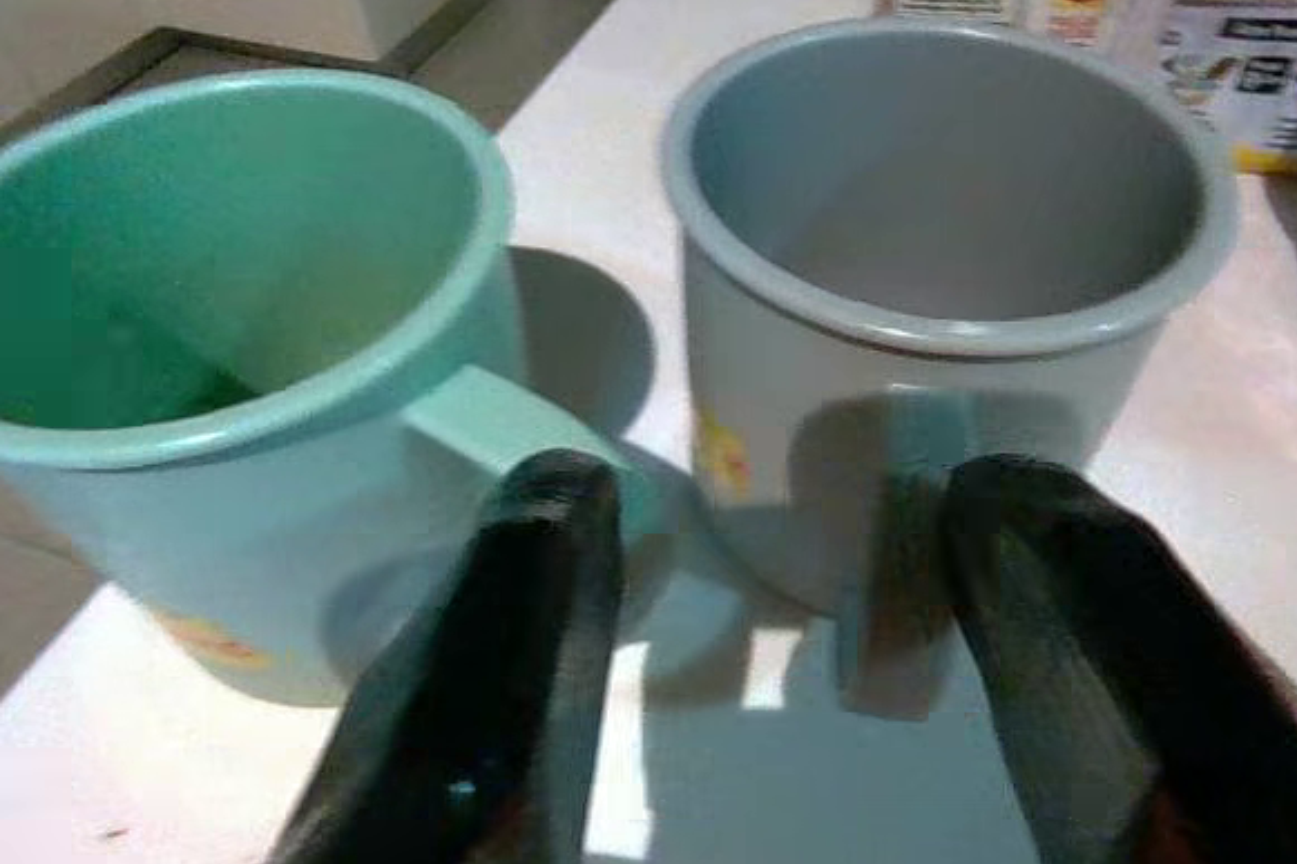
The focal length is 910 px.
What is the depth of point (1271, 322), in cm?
21.6
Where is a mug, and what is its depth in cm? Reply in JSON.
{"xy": [949, 224], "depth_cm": 17.7}
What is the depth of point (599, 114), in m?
0.281
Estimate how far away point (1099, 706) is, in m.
0.065
